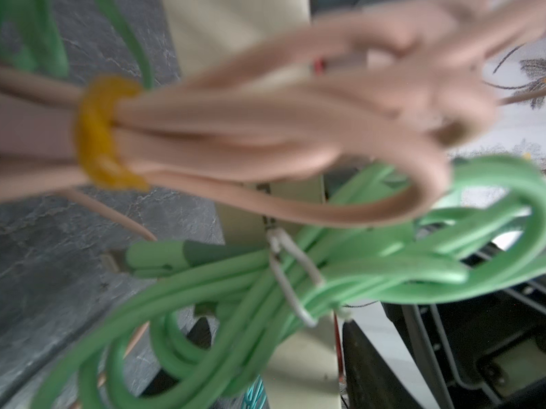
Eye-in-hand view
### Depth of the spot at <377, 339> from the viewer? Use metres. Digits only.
0.543

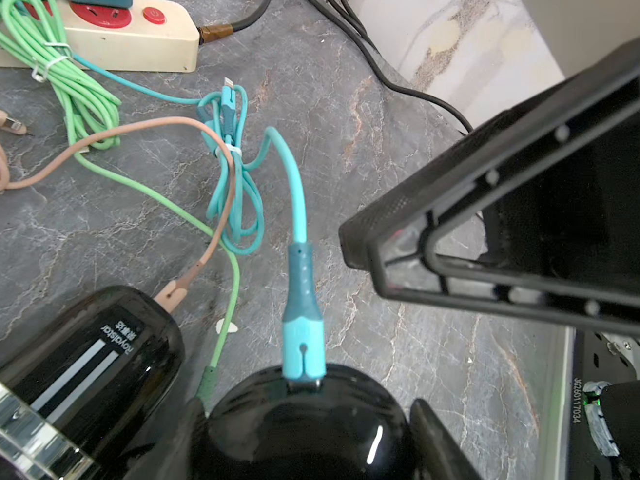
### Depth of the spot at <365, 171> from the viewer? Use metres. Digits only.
0.324

